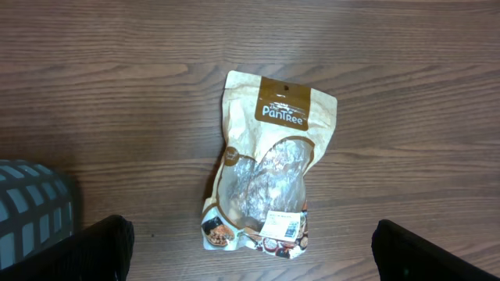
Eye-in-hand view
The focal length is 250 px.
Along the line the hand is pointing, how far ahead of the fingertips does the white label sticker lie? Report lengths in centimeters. Close to 16.1 cm.
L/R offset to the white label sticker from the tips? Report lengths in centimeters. 3.5 cm to the right, roughly.
